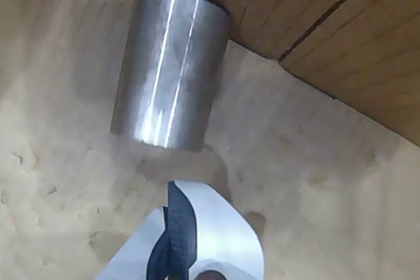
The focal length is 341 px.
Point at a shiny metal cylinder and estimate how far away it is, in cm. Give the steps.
Pixel: (171, 77)
Edges: (123, 59), (219, 79)
Size in pixels = √((219 - 123)² + (79 - 59)²) = 98 px
Real size ≈ 3.7 cm
Distance = focal length × real size / size in pixels = 341 × 3.7 / 98 = 12.9 cm
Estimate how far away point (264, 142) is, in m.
0.156
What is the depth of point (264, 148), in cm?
15.7
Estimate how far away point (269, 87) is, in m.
0.151
